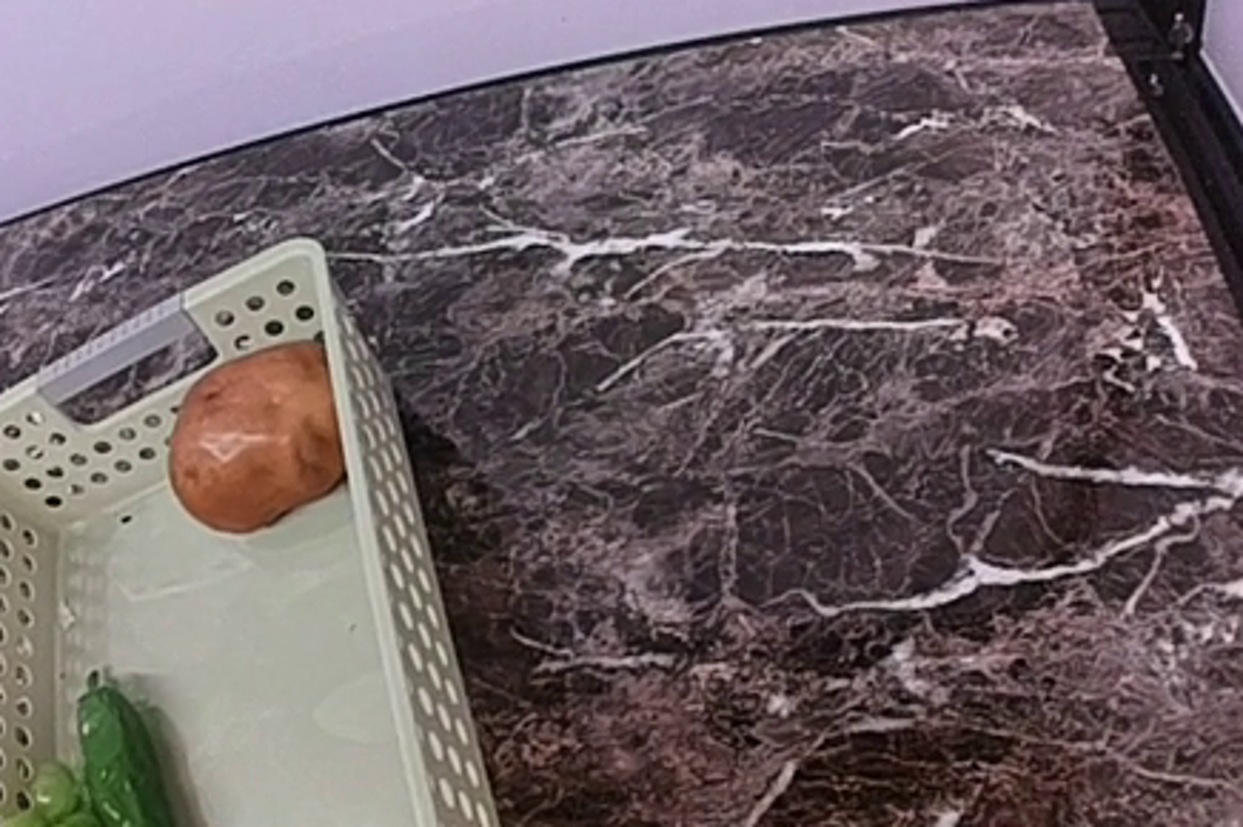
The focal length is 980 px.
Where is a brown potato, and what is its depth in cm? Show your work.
Location: (252, 454)
Opposite edges: (236, 361), (269, 523)
Apparent size = sqrt((269 - 236)**2 + (523 - 361)**2) = 165 px
Real size ~ 6.5 cm
Distance from the camera = focal length * real size / apparent size = 980 * 6.5 / 165 = 38.6 cm
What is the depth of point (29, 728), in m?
0.36
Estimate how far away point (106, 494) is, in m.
0.43
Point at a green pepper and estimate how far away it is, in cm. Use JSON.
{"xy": [126, 782], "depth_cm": 32.3}
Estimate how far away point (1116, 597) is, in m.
0.28
